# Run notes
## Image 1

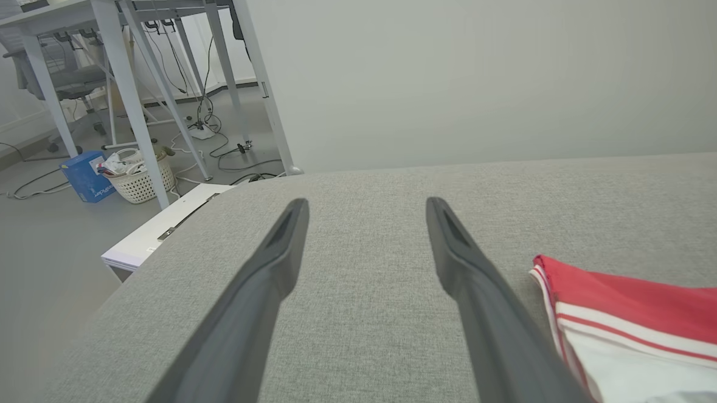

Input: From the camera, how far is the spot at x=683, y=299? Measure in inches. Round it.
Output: 7 inches
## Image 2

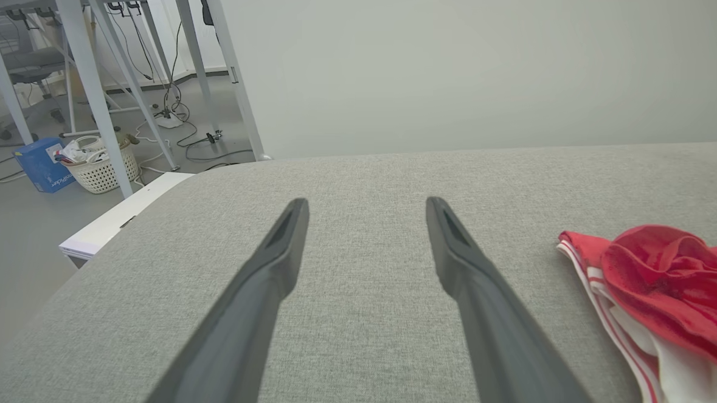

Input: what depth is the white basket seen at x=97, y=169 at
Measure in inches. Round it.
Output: 46 inches
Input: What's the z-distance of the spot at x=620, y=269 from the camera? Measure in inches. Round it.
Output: 7 inches
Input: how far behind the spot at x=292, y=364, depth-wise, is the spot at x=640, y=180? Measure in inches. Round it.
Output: 5 inches
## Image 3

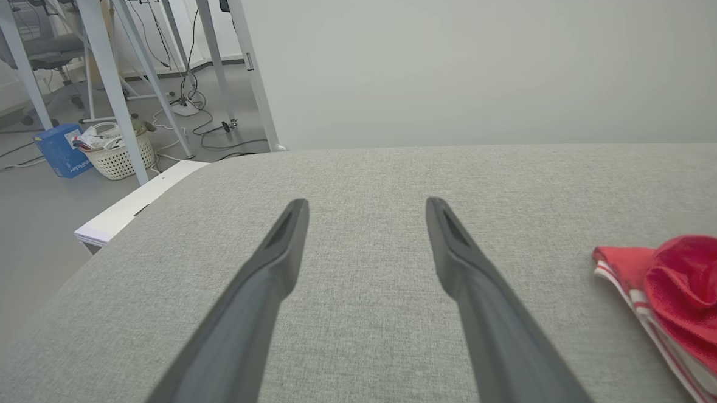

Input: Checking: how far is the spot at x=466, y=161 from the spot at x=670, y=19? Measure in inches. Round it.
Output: 17 inches
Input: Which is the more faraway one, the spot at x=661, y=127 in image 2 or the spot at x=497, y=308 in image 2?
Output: the spot at x=661, y=127 in image 2
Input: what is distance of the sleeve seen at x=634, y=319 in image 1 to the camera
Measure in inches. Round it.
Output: 7 inches
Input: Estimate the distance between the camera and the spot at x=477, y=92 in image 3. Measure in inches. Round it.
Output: 22 inches
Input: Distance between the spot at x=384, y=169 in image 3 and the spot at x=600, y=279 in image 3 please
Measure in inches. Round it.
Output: 9 inches
